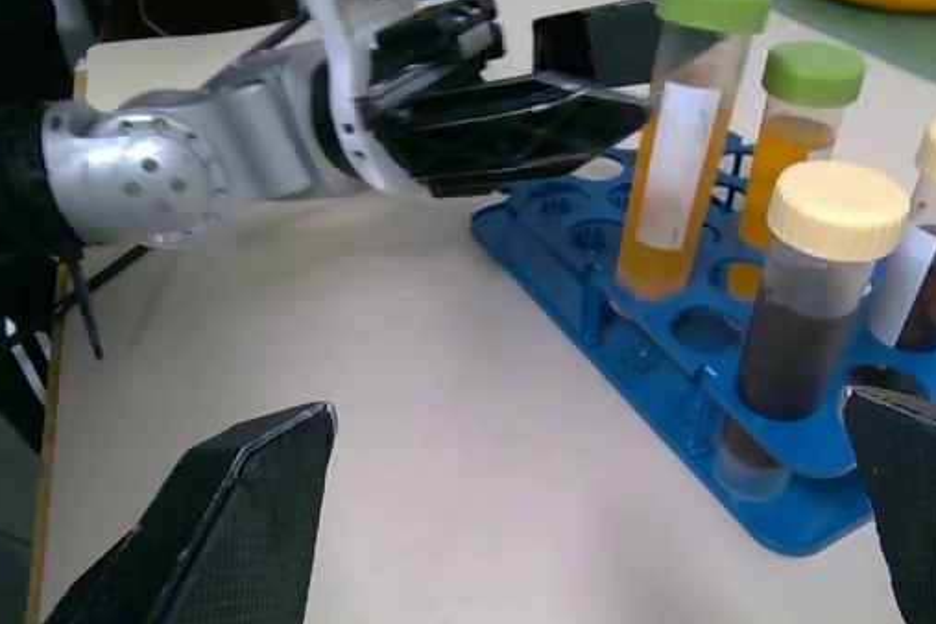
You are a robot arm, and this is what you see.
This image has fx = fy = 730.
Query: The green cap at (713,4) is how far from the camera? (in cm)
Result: 21 cm.
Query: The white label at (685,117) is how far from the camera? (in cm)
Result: 23 cm.
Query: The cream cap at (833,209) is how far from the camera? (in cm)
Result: 18 cm.
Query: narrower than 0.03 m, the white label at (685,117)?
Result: Yes.
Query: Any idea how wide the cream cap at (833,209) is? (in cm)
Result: 3 cm.
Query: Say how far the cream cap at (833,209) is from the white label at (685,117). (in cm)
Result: 6 cm.
